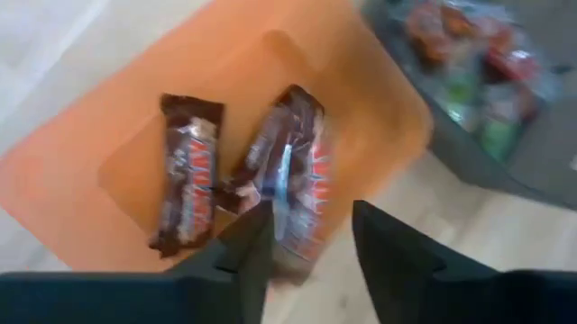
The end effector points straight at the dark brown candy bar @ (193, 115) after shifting 0.069 meters left and 0.023 meters up.
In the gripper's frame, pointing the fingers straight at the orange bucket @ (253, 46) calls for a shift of 0.037 meters left and 0.064 meters up.
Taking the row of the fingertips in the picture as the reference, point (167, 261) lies below it.
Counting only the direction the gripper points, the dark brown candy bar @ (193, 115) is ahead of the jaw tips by 0.080 meters.
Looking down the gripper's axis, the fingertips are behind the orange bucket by 0.128 meters.
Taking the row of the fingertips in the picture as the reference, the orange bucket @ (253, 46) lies above it.
